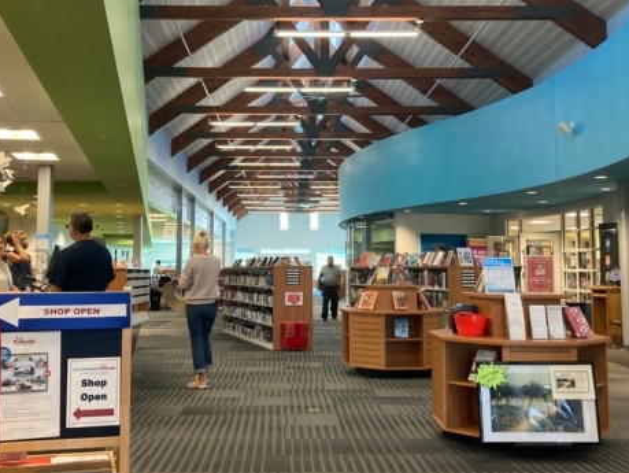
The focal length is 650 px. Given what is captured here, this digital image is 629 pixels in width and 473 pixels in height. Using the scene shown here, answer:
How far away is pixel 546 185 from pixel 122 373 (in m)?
9.61

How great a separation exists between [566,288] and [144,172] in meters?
9.16

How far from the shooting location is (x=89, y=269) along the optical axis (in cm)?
443

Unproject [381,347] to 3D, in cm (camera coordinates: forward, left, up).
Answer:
(767, -78, -129)

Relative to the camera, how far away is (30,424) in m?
2.63

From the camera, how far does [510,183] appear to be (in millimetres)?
11873

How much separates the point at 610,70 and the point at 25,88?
7084mm

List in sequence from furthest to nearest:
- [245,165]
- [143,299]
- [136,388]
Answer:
[245,165], [143,299], [136,388]

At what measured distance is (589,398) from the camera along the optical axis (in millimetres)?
4561

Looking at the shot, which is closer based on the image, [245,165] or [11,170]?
[11,170]

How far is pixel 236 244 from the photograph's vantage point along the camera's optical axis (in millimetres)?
45265

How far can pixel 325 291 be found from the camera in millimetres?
15210

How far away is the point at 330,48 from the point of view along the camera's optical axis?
16.1m

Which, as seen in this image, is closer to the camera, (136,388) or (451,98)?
(136,388)

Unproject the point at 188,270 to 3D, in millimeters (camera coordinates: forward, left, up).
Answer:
(6485, 1266, -343)

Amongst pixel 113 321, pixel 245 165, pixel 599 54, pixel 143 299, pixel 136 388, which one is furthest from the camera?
pixel 245 165

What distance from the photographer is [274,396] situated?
21.2 feet

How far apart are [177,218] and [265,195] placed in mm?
14279

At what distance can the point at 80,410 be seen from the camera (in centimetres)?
269

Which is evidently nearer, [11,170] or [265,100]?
[11,170]

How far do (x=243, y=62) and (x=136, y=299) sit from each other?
6.64 meters

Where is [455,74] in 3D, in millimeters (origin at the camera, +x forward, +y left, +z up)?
(13414, -2902, 3335)

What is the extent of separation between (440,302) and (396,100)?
7.34 meters
